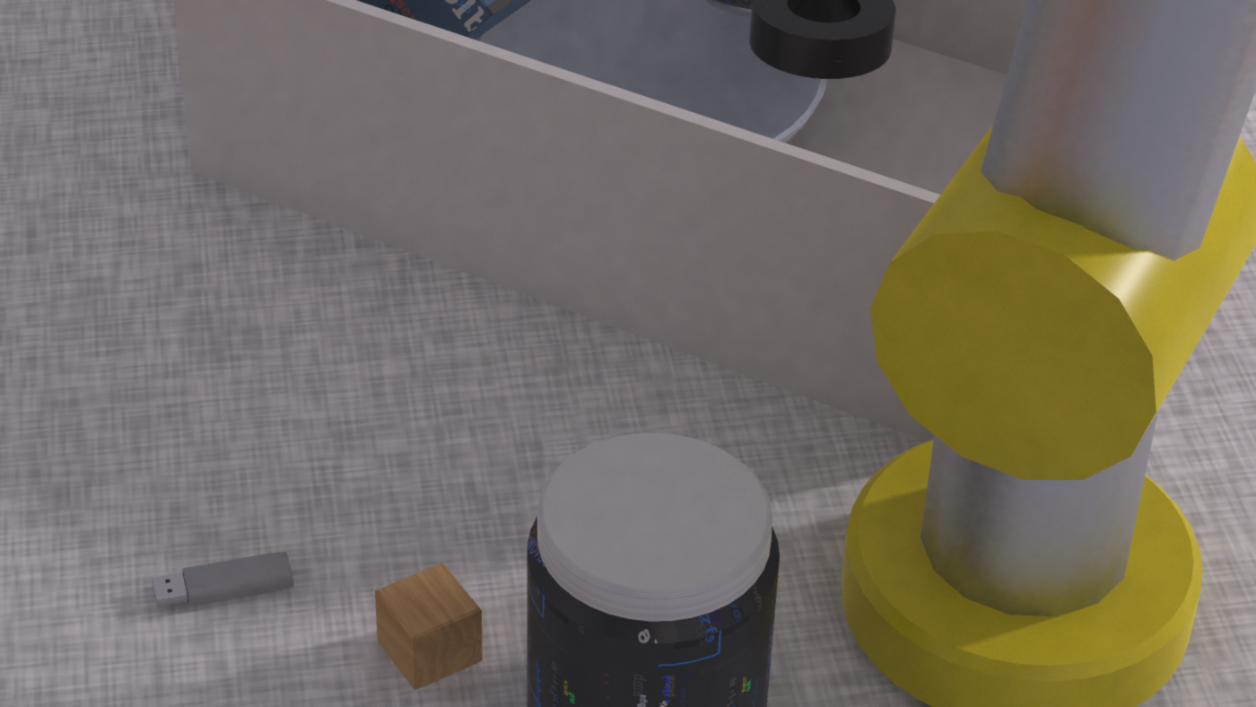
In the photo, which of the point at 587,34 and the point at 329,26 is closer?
the point at 329,26

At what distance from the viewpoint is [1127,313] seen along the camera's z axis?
0.88 metres

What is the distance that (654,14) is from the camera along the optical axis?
131.2 cm

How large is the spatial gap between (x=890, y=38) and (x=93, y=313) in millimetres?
361

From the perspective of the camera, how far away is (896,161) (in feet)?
4.16

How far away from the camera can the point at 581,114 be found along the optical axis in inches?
43.96

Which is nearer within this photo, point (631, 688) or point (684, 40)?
point (631, 688)

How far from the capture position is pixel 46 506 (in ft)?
3.58

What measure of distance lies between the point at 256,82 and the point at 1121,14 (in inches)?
18.84

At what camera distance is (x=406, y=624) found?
1.01 metres

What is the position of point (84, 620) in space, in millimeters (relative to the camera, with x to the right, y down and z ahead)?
(-205, 101, 1044)

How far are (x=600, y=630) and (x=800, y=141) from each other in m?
0.42

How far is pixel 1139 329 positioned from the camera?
0.88 meters

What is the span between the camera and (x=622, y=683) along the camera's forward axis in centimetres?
93.2

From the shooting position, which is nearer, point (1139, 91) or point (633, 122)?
point (1139, 91)

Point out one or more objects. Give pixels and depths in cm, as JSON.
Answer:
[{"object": "USB stick", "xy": [224, 580], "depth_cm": 105.0}]

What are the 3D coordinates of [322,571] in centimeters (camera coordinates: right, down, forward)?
(-11.8, 8.4, 106.6)

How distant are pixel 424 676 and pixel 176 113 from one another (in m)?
0.38
